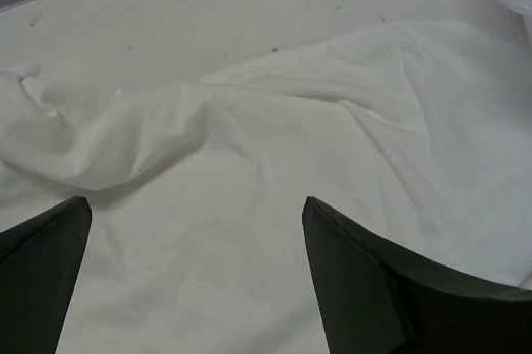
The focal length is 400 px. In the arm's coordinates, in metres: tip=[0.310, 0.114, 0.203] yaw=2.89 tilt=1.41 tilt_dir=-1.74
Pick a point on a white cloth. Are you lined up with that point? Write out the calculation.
White cloth: pixel (403, 124)
Where the gripper would land if lowered straight down: (316, 294)
Offset right in the image ≈ 0.086 m
Offset up in the image ≈ 0.124 m
Image right, in the arm's axes = (cos(yaw), sin(yaw)) = (cos(2.89), sin(2.89)) = (-0.969, 0.249)
Image up, in the arm's axes = (-sin(yaw), cos(yaw)) = (-0.249, -0.969)
Move = offset right × image right + offset up × image up = 0.086 × (-0.969, 0.249) + 0.124 × (-0.249, -0.969) = (-0.114, -0.099) m
New position = tip + move = (0.310, 0.114) + (-0.114, -0.099) = (0.196, 0.015) m
Length of the move = √((-0.114)² + (-0.099)²) = 0.151 m
Lined up (within 0.02 m)? 0.151 ≥ 0.02, so no
